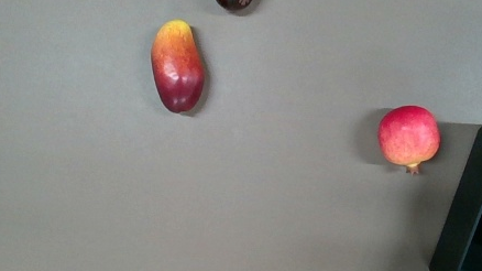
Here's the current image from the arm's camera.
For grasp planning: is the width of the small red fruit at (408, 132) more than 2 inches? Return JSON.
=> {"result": true}
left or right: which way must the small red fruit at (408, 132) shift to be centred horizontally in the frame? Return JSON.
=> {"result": "left"}
